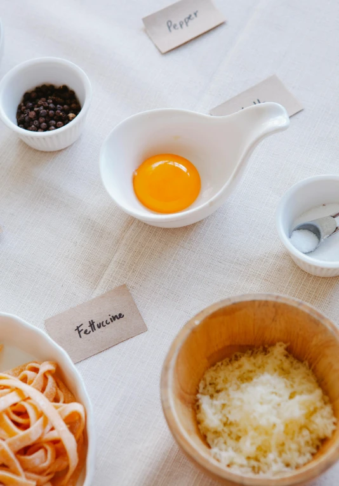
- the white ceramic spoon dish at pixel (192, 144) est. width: 67mm
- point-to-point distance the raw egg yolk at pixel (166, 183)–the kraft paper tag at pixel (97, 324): 94mm
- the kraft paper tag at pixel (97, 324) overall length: 52mm
